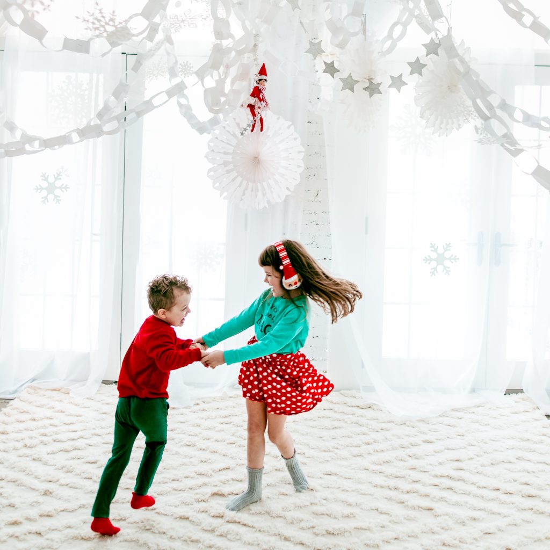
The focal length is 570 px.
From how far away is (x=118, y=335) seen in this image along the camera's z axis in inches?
133

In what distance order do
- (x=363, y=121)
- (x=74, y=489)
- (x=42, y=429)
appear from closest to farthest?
(x=363, y=121), (x=74, y=489), (x=42, y=429)

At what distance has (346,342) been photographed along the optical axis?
10.6 ft

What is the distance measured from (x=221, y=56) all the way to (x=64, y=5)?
2042mm

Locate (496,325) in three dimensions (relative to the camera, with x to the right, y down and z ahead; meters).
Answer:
(1.28, 0.29, 3.30)

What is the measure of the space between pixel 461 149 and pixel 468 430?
1507 millimetres

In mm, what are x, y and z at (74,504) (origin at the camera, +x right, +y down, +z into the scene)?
(-691, 789, 1954)

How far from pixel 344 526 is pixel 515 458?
104 cm

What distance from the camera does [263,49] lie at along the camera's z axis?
1.64 meters

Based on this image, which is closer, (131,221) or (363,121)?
(363,121)

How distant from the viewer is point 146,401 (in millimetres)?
1791

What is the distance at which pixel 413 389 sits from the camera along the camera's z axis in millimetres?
3232

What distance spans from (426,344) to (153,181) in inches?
70.9

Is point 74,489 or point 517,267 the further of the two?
point 517,267

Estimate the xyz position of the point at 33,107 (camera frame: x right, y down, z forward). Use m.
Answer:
(-1.35, -0.94, 3.17)

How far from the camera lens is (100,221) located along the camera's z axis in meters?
3.23

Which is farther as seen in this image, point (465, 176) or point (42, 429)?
point (465, 176)

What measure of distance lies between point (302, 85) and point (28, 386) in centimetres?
228

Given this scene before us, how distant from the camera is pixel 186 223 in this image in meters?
3.23

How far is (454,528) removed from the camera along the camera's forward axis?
188 cm

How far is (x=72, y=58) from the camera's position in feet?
10.2

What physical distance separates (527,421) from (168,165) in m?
2.37

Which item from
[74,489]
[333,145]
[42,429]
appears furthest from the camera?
[333,145]
